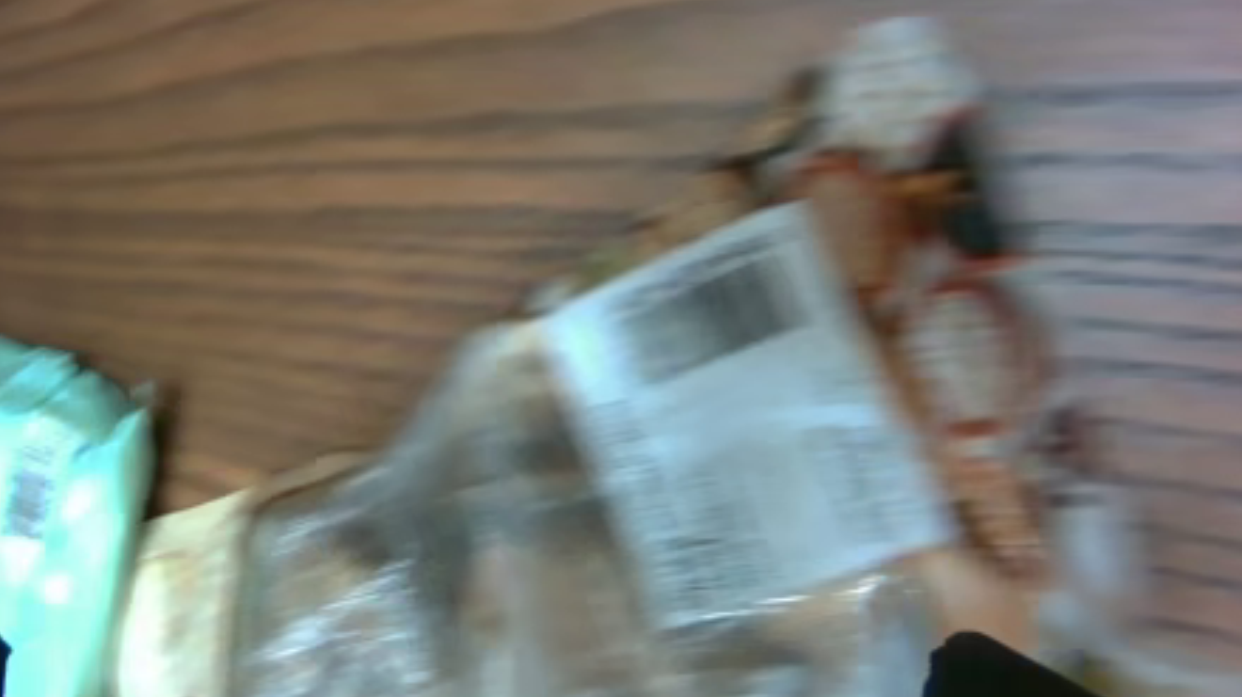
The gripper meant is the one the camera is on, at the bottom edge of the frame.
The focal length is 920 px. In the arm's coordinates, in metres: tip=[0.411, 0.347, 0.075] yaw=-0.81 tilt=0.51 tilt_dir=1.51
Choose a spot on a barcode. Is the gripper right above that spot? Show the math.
Barcode: pixel (726, 311)
Spot straight below the gripper: (590, 561)
Gap right in the image ≈ 0.017 m
Gap up in the image ≈ 0.037 m
Image right, in the arm's axes = (cos(yaw), sin(yaw)) = (cos(-0.81), sin(-0.81)) = (0.689, -0.724)
Image up, in the arm's axes = (-sin(yaw), cos(yaw)) = (0.724, 0.689)
Move = gap right × image right + gap up × image up = 0.017 × (0.689, -0.724) + 0.037 × (0.724, 0.689) = (0.039, 0.013) m
Goal = tip + move = (0.411, 0.347) + (0.039, 0.013) = (0.450, 0.360) m
Length of the move = √(0.039² + 0.013²) = 0.041 m
Lined up (within 0.02 m)? 0.041 ≥ 0.02, so no
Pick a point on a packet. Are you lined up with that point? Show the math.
Packet: pixel (9, 441)
Spot straight below the gripper: (590, 561)
Gap right in the image ≈ -0.135 m
Gap up in the image ≈ 0.005 m
Image right, in the arm's axes = (cos(yaw), sin(yaw)) = (cos(-0.81), sin(-0.81)) = (0.689, -0.724)
Image up, in the arm's axes = (-sin(yaw), cos(yaw)) = (0.724, 0.689)
Move = gap right × image right + gap up × image up = -0.135 × (0.689, -0.724) + 0.005 × (0.724, 0.689) = (-0.089, 0.101) m
Goal = tip + move = (0.411, 0.347) + (-0.089, 0.101) = (0.322, 0.448) m
Length of the move = √((-0.089)² + 0.101²) = 0.135 m
Lined up (within 0.02 m)? 0.135 ≥ 0.02, so no
